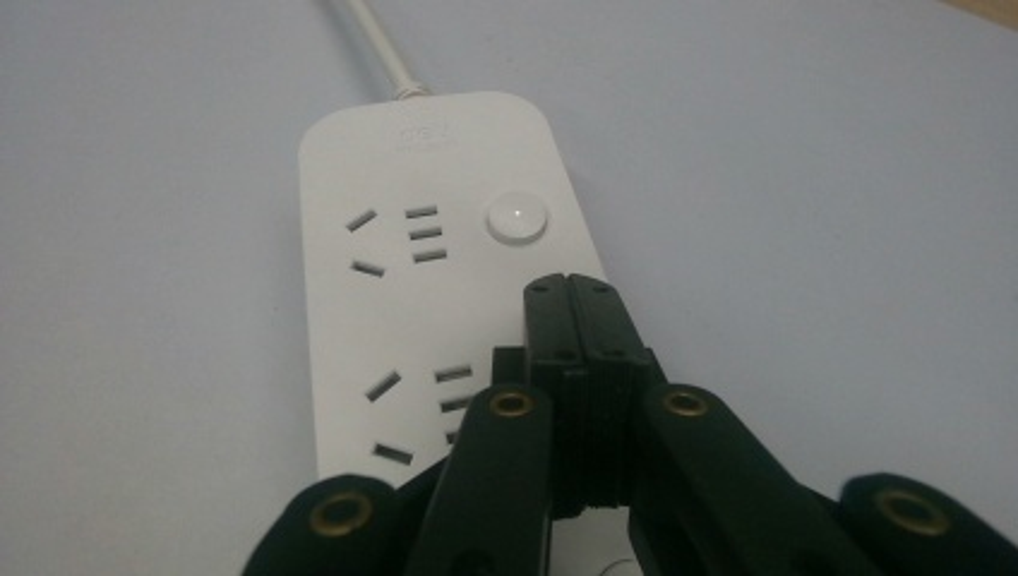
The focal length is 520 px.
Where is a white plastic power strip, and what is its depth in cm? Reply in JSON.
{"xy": [445, 313], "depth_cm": 11.2}
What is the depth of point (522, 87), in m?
0.19
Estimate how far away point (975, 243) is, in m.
0.17
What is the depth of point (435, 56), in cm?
20.0
